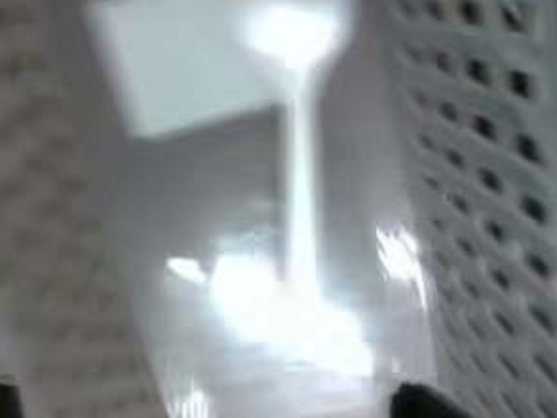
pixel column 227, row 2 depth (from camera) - 19 cm.
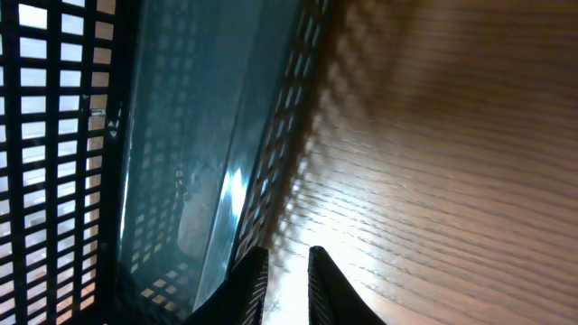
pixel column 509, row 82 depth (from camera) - 11 cm.
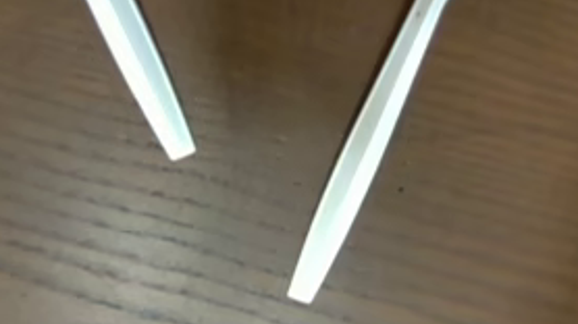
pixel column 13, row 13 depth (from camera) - 19 cm.
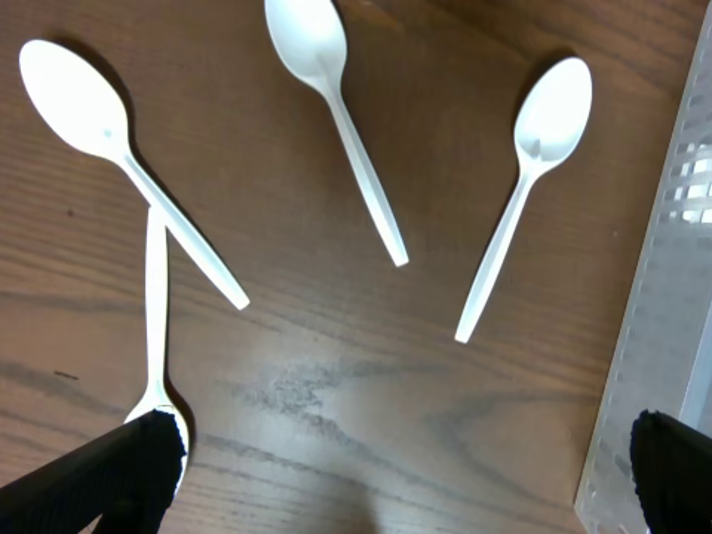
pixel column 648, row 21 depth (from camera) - 26 cm.
